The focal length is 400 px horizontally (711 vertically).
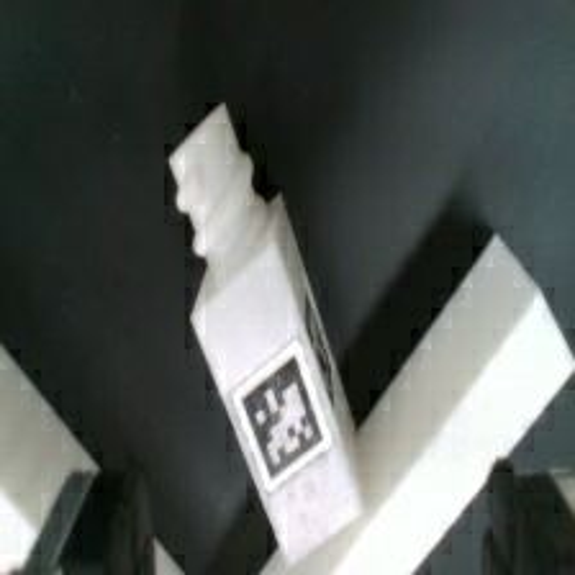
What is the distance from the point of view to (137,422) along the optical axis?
0.165 m

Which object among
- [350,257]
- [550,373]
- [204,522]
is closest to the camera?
[550,373]

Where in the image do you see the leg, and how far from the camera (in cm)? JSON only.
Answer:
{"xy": [268, 347], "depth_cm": 12.5}

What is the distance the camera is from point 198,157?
12.1cm

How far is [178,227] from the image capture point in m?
0.147

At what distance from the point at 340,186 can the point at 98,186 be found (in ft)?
0.281

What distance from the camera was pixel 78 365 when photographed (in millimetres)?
160

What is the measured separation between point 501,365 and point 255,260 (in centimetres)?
7.8

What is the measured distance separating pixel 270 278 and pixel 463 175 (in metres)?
0.073

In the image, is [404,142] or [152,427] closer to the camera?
[404,142]

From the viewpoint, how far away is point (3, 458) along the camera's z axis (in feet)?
0.475

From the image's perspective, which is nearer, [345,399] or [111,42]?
[111,42]

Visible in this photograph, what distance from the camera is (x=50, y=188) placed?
0.144 m

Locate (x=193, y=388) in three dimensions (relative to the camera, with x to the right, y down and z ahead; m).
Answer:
(-0.039, 0.024, 0.162)

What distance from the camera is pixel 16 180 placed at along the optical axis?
0.144 m

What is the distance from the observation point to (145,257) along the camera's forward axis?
15.0 centimetres

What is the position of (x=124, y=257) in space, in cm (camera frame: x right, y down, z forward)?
(-6.2, -0.5, 15.0)

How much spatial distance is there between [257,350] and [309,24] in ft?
0.202
